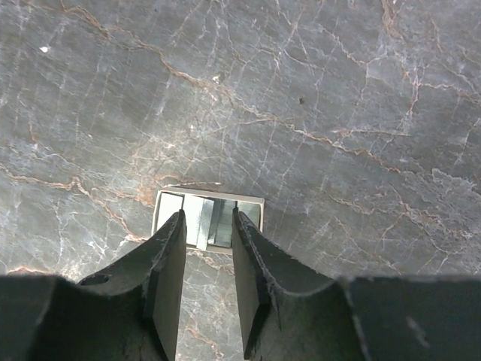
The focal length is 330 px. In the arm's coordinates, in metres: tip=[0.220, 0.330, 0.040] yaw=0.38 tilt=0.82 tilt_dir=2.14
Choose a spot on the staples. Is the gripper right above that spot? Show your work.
Staples: at (209, 216)
Going straight down, the gripper lands at: (214, 211)
Error right in the picture: about -0.002 m
Error up in the picture: about -0.002 m
Picture right, in the arm's axes = (cos(yaw), sin(yaw)) = (cos(0.38), sin(0.38)) = (0.929, 0.371)
Picture up, in the arm's axes = (-sin(yaw), cos(yaw)) = (-0.371, 0.929)
Move = error right * picture right + error up * picture up = -0.002 * (0.929, 0.371) + (-0.002) * (-0.371, 0.929) = (-0.001, -0.003) m
Goal = tip + move = (0.220, 0.330) + (-0.001, -0.003) = (0.219, 0.327) m
Distance to move = sqrt((-0.001)^2 + (-0.003)^2) = 0.003 m
Lined up (within 0.02 m)? 0.003 < 0.02, so yes
